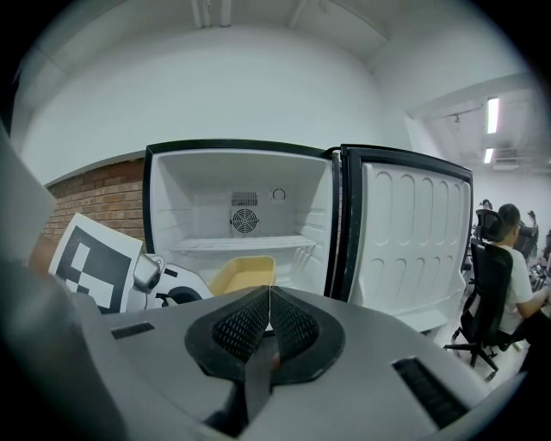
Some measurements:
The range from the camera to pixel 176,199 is 11.2 inches.
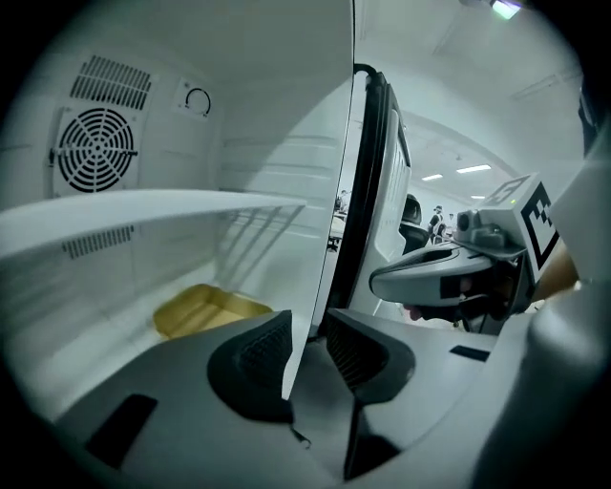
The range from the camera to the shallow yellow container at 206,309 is 8.4 inches.
